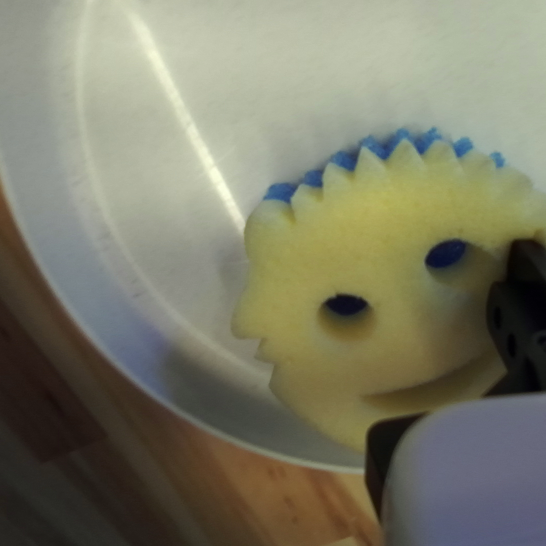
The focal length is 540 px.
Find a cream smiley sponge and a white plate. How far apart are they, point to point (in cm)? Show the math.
Cream smiley sponge: pixel (379, 239), depth ≈ 15.1 cm
White plate: pixel (170, 105), depth ≈ 17.3 cm
Gap across the image ≈ 7.9 cm
Depth gap = 17.3 - 15.1 = 2.2 cm
Total distance = √(gap across the image² + depth gap²) = √(7.9² + 2.2²) = 8.2 cm
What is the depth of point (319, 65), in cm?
16.9
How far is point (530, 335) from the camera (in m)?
0.122
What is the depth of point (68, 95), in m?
0.169
